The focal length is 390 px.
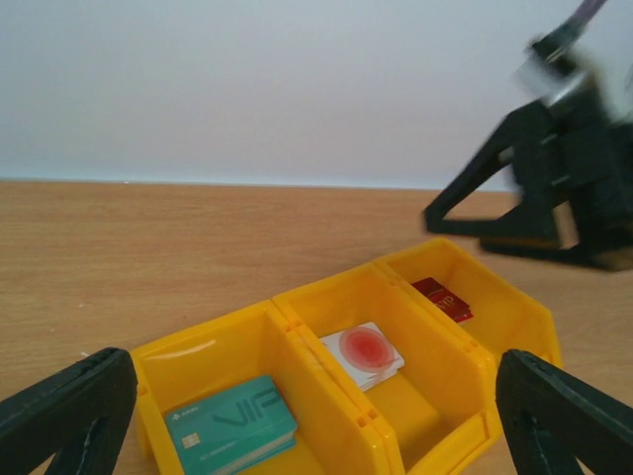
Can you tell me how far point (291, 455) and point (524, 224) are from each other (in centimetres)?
24.1

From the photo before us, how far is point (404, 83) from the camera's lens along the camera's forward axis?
63.7 cm

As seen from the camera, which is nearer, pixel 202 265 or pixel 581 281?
pixel 202 265

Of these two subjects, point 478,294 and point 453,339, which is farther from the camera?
point 478,294

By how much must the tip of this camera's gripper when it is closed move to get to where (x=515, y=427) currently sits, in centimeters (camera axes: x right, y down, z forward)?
(4.4, 0.9, -1.0)

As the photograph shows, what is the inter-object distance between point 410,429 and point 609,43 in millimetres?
781

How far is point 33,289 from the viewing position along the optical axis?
385 millimetres

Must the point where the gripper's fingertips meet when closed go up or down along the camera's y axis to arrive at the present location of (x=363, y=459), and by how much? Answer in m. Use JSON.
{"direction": "down", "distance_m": 0.109}

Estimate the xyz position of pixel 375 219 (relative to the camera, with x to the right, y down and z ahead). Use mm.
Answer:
(99, -25, 617)

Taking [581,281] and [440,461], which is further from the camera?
[581,281]

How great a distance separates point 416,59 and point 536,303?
424mm

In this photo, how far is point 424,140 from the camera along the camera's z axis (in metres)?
0.716

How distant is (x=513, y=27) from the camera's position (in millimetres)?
629

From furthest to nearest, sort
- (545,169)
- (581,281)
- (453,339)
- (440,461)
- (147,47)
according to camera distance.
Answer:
1. (581,281)
2. (147,47)
3. (453,339)
4. (440,461)
5. (545,169)

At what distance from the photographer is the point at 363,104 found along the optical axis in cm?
64.0

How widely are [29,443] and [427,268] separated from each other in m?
0.430

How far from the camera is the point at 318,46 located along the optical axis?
56.4 centimetres

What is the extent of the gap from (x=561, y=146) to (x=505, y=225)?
4.4cm

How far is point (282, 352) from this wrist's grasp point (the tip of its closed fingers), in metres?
0.218

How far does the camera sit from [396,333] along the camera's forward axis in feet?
1.219

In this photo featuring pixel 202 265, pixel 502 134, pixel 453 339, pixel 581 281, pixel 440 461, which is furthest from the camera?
pixel 581 281

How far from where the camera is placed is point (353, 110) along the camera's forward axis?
641 mm

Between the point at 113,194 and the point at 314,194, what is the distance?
30.3 centimetres

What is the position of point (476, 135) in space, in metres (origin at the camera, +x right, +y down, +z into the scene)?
(0.314, -0.192, 0.743)

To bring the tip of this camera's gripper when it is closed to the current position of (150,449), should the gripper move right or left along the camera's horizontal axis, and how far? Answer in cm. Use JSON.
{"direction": "left", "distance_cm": 10.5}

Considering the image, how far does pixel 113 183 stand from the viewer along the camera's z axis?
568 mm

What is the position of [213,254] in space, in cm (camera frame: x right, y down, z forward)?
(-12.4, 2.5, 47.8)
